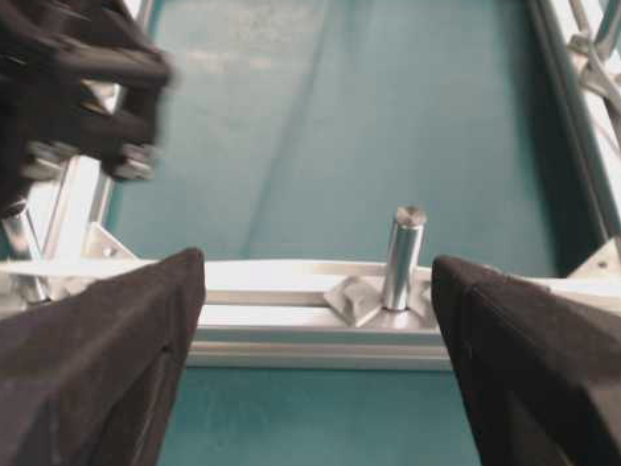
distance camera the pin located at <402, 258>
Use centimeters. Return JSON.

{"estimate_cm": 32.7}

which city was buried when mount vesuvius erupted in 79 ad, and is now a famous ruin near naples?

pompeii

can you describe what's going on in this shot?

a frame made of shiny metal rails sits on a flat surface, with a short round metal rod standing up near the middle of the closest rail. two dark gripper fingers reach in from the bottom corners, and something dark and blurry hangs in at the top left.

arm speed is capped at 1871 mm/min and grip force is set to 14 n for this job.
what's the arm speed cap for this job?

1871 mm/min

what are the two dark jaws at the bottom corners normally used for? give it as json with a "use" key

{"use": "gripping and holding objects"}

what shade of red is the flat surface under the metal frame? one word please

teal

